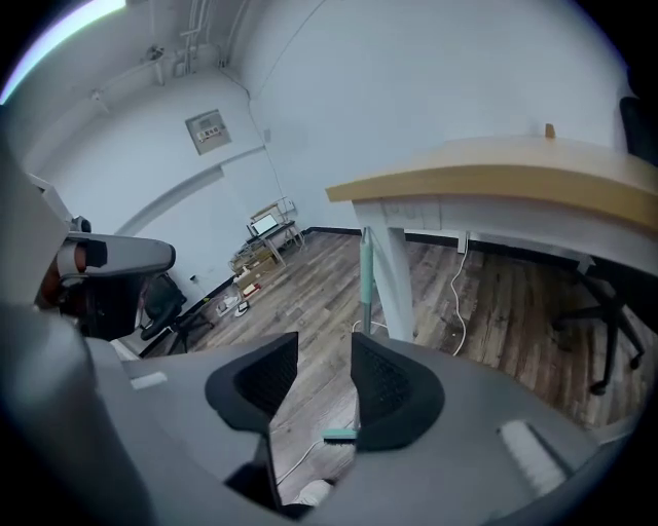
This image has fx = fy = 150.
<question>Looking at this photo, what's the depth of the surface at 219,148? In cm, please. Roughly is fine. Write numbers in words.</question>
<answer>one hundred forty-three centimetres</answer>
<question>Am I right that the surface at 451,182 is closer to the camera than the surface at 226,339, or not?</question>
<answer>yes</answer>
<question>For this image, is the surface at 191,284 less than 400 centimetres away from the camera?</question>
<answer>yes</answer>
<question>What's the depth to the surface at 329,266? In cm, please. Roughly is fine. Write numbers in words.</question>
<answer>one hundred thirty-six centimetres</answer>
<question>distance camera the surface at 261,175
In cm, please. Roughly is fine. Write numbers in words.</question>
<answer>one hundred eighty-seven centimetres</answer>
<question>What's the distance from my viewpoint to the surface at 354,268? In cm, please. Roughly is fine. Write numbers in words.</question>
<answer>one hundred twenty centimetres</answer>
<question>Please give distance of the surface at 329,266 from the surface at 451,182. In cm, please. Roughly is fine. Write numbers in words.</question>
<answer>one hundred twenty-seven centimetres</answer>
